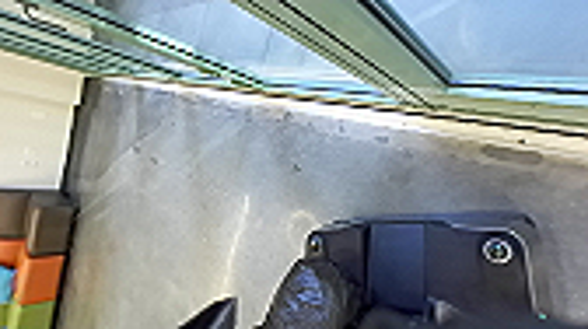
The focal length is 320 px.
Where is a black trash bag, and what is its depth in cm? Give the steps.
Location: (316, 299)
Edges: (278, 294), (358, 294)
Span in the image = 358 - 278 = 80 px
Physical span ≈ 22.2 cm
Depth = focal length × physical span / span in the image = 320 × 22.2 / 80 = 88.8 cm
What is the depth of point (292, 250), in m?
1.487
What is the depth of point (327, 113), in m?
1.460
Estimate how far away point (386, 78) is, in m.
0.844
